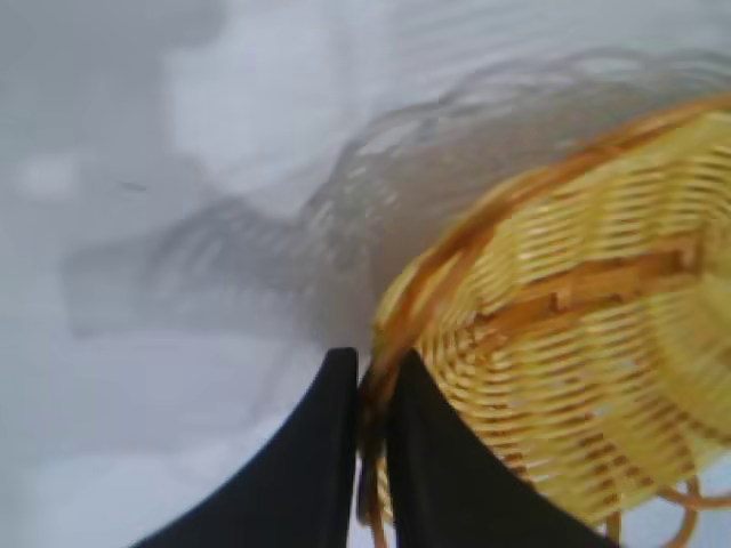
- Work out how far the spot at pixel x=43, y=175 is from the camera's viewpoint. [inches] Answer in a sentence.
- The depth at the spot at pixel x=43, y=175 is 5.1 in.
- Say how far the spot at pixel x=43, y=175 is from the spot at pixel x=178, y=236. [inches] Answer in a sentence.
- From the spot at pixel x=43, y=175 to the spot at pixel x=178, y=236 it is 1.2 in.
- Length of the straight line joining the spot at pixel x=205, y=276 and the spot at pixel x=308, y=176? [inches] Answer in a sentence.
- The distance from the spot at pixel x=205, y=276 to the spot at pixel x=308, y=176 is 1.4 in.
- Does the gap between the lens and the spot at pixel x=308, y=176 exceed 15 in?
- No.
